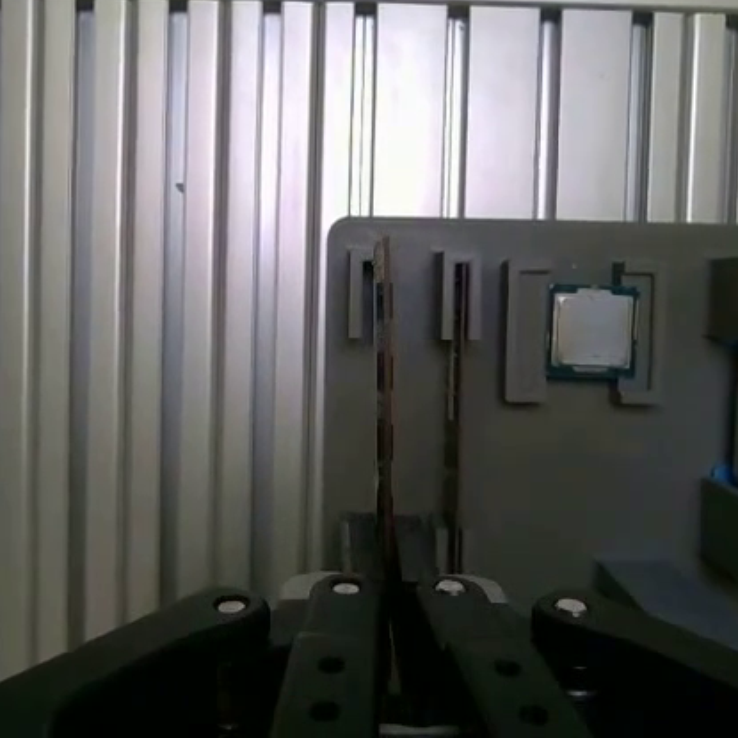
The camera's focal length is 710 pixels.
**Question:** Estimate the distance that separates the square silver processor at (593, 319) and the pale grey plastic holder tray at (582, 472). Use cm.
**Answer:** around 6.6 cm

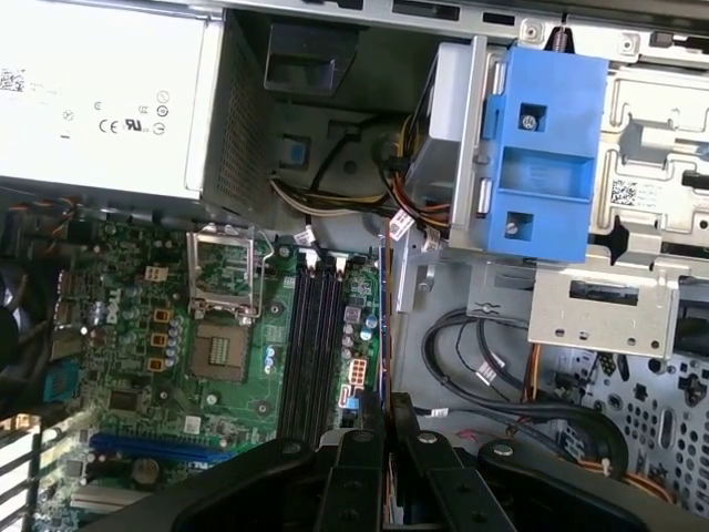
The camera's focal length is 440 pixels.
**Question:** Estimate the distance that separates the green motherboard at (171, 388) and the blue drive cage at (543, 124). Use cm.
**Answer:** around 30.1 cm

